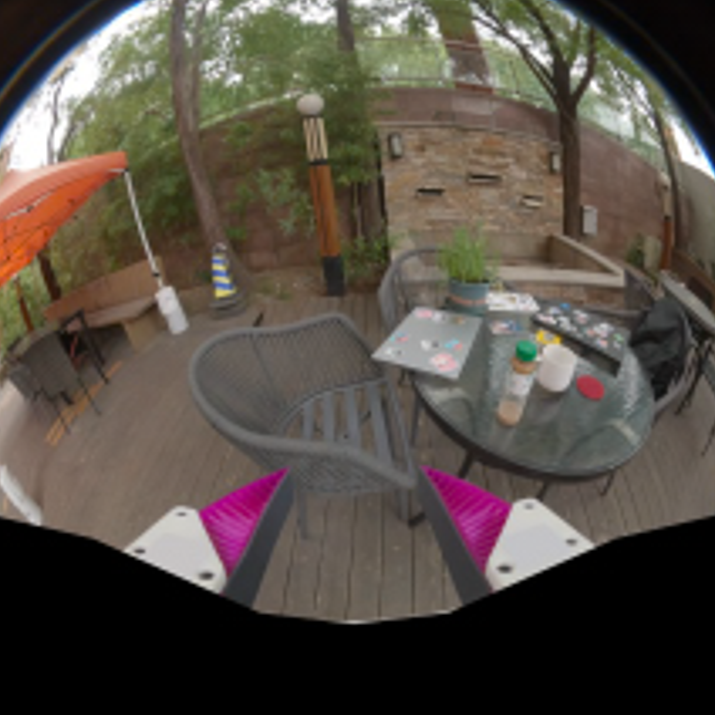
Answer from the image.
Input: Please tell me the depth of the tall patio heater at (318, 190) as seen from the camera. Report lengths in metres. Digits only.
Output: 2.41
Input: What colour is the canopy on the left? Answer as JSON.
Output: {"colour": "orange"}
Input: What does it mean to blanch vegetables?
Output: Boil briefly, then cool in ice water.
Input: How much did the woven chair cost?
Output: The photo doesn't show what the chair cost, so I can't tell.
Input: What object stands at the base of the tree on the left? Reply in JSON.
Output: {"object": "striped traffic cone"}
